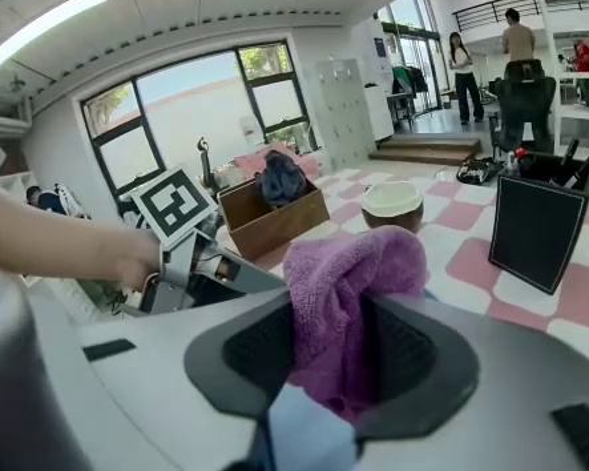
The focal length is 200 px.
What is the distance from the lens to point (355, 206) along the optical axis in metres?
0.425

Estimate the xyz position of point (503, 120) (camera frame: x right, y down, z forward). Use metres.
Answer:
(1.657, -0.857, 0.901)

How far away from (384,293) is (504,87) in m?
1.932

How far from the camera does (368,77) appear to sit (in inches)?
116.59

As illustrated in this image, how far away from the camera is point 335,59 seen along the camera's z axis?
246.9 cm

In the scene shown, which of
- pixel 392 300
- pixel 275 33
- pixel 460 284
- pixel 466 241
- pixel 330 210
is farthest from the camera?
pixel 275 33

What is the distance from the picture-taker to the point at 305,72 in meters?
2.681

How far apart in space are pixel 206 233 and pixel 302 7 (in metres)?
4.043

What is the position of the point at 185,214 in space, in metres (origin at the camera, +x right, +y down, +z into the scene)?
(-0.107, -0.017, 0.192)

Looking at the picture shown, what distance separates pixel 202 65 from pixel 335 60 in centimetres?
215.7

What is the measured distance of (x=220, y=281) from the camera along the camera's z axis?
0.731ft

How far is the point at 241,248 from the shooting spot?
0.383 metres

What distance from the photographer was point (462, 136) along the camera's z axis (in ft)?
6.713

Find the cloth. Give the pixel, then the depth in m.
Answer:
(354, 262), 0.097 m

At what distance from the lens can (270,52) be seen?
2.616 m

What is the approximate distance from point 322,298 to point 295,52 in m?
3.848

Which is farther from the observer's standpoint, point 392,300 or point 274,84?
point 274,84

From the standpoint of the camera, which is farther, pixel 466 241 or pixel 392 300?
pixel 466 241
